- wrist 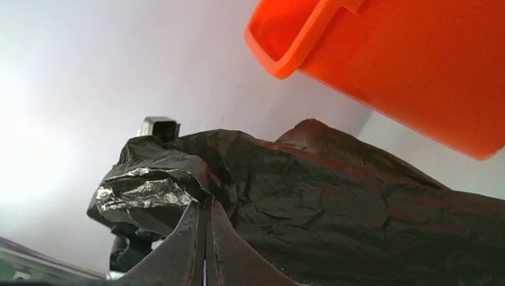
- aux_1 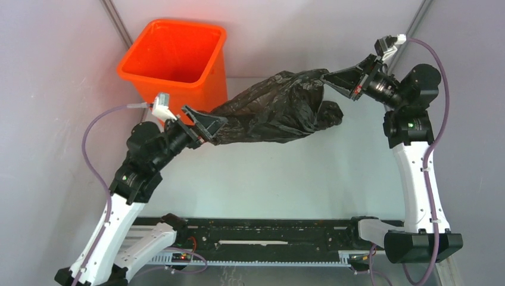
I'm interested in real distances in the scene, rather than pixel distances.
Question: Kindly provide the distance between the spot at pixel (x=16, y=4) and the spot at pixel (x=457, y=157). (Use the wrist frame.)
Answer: 34 in.

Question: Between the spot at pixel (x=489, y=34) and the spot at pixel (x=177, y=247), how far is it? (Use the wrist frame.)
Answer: 22 in.

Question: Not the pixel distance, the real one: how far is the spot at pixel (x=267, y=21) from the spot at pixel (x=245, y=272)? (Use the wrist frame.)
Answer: 27 in.

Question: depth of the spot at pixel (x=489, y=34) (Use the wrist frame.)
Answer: 21 in.

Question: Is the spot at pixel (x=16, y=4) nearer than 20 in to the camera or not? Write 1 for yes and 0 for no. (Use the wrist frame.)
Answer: 0

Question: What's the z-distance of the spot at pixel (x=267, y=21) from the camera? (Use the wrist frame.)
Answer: 28 in.

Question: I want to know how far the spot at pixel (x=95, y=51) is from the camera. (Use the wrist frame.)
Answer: 31 in.

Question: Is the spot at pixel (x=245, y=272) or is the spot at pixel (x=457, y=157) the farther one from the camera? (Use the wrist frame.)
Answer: The spot at pixel (x=457, y=157).

